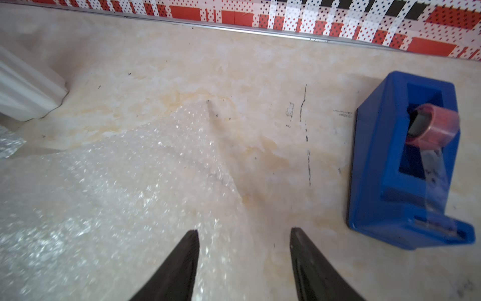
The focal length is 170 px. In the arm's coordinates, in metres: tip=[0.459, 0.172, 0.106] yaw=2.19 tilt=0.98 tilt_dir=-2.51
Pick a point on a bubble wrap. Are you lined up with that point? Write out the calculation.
Bubble wrap: at (102, 205)
Going straight down, the gripper lands at: (244, 246)
Offset right in the picture ≈ -0.162 m
Offset up in the picture ≈ 0.037 m
Picture right, in the arm's axes = (cos(yaw), sin(yaw)) = (cos(2.19), sin(2.19)) = (-0.580, 0.814)
Picture up, in the arm's axes = (-sin(yaw), cos(yaw)) = (-0.814, -0.580)
Move = offset right × picture right + offset up × picture up = -0.162 × (-0.580, 0.814) + 0.037 × (-0.814, -0.580) = (0.064, -0.153) m
Goal = tip + move = (0.459, 0.172) + (0.064, -0.153) = (0.523, 0.019) m
Length of the move = √(0.064² + (-0.153)²) = 0.166 m
Lined up (within 0.02 m)? 0.166 ≥ 0.02, so no
